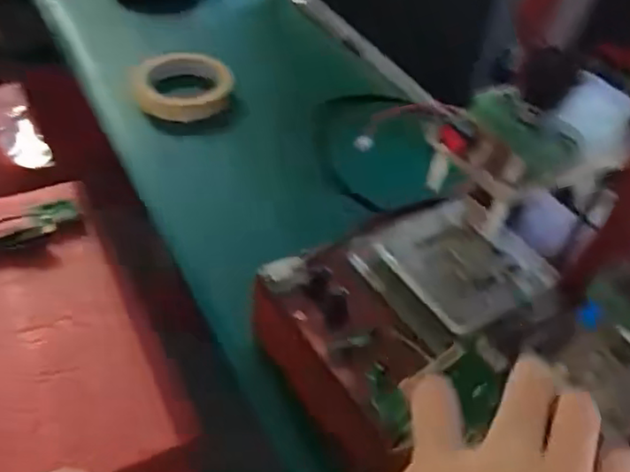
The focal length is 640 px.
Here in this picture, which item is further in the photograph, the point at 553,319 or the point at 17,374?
the point at 17,374

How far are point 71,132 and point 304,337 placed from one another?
1.121 meters

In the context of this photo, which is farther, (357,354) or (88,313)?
(88,313)

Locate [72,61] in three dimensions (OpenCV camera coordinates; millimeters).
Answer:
(-298, -215, 788)

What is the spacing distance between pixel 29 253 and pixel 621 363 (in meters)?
0.661

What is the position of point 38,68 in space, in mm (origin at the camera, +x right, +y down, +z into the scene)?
(-634, -385, 1468)

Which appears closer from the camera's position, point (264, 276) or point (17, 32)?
point (264, 276)

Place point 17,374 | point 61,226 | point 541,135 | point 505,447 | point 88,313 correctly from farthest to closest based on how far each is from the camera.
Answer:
point 61,226
point 88,313
point 17,374
point 541,135
point 505,447

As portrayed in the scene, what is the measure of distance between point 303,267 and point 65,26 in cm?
55.0

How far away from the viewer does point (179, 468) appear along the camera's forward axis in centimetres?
65.3

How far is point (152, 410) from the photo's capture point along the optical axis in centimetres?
65.3

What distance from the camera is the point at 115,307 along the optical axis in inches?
28.56

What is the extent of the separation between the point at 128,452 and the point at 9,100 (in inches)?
29.27

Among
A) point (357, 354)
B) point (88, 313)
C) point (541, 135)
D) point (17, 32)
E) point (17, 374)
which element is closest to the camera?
point (541, 135)

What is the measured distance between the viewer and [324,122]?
707 mm

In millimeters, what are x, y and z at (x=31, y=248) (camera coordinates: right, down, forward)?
(-342, 15, 772)

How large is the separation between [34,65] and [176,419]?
110.7 cm

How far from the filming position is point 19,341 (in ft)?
2.224

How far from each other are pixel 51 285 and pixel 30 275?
34 millimetres

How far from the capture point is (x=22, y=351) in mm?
671

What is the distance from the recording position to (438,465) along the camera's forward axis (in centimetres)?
24.4

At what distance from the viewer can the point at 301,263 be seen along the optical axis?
1.421 ft

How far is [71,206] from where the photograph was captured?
808 mm
